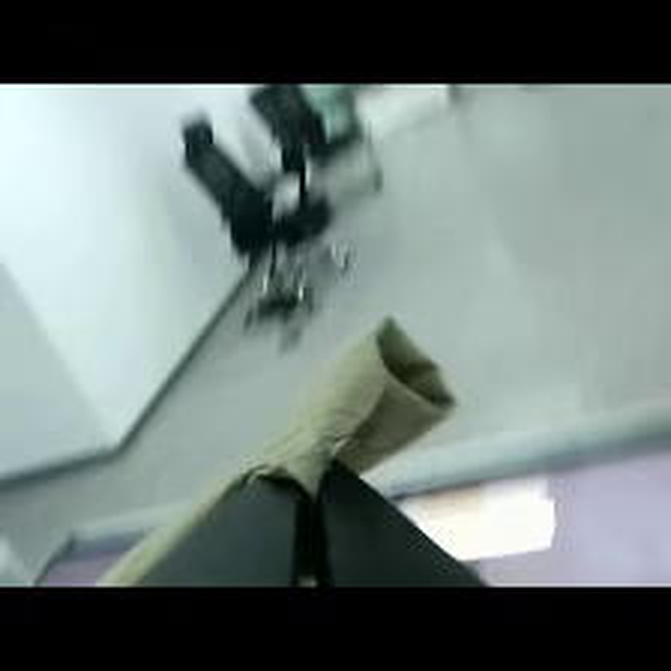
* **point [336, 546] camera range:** 11.5 cm
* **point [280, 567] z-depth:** 10.6 cm
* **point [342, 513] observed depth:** 12.5 cm
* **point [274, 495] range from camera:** 13.3 cm
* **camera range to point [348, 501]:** 13.0 cm
